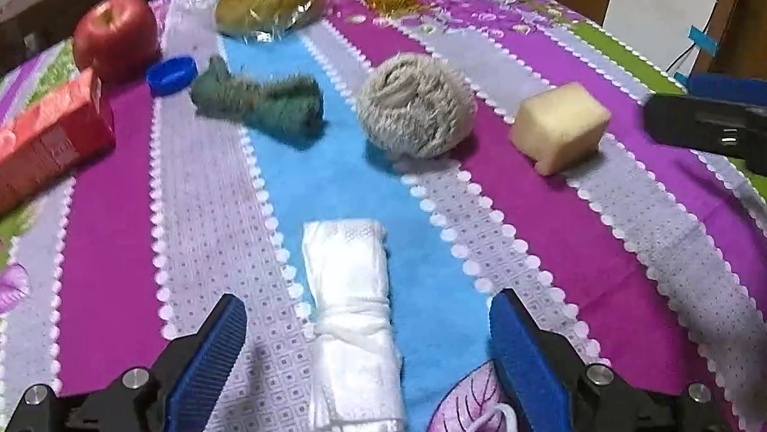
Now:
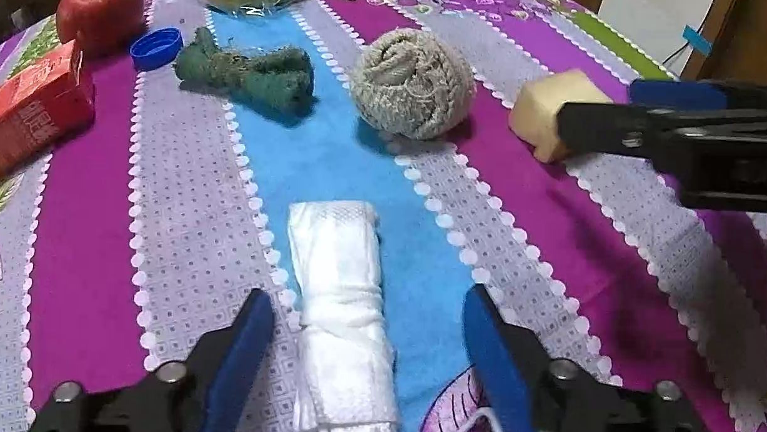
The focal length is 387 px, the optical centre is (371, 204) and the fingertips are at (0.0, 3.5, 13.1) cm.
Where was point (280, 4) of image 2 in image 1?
[289, 28]
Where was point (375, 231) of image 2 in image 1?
[382, 245]
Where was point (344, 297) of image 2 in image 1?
[355, 308]
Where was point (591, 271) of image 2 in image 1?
[589, 277]
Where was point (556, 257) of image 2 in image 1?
[556, 265]
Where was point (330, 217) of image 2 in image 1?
[341, 234]
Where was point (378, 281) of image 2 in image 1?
[386, 292]
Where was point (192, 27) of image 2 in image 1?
[206, 55]
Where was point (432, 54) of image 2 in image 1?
[433, 77]
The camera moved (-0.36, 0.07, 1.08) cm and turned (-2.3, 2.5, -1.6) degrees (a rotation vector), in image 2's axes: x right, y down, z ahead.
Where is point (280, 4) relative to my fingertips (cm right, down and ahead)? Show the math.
Same point in image 1: (289, 28)
Lens distortion: too large to triangulate
Depth by eye ≈ 27.7 cm
Right of the camera ≈ -7.4 cm
Down from the camera ≈ -16.2 cm
Offset = (right, down, depth) − fingertips = (-7.4, -16.2, 27.7) − (0.0, 3.5, 13.1) = (-7.4, -19.7, 14.6) cm
Would closing now pinch that exact spot? no
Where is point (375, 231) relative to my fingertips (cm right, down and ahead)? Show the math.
Same point in image 1: (382, 245)
Lens distortion: too large to triangulate
Depth by eye ≈ 13.8 cm
Right of the camera = (x − centre x) × depth / focal length = (375 − 371) × 13.8 / 387 = 0.1 cm
Down from the camera = (y − centre y) × depth / focal length = (231 − 204) × 13.8 / 387 = 1.0 cm
Offset = (right, down, depth) − fingertips = (0.1, 1.0, 13.8) − (0.0, 3.5, 13.1) = (0.1, -2.5, 0.7) cm
Would closing now pinch that exact spot? no
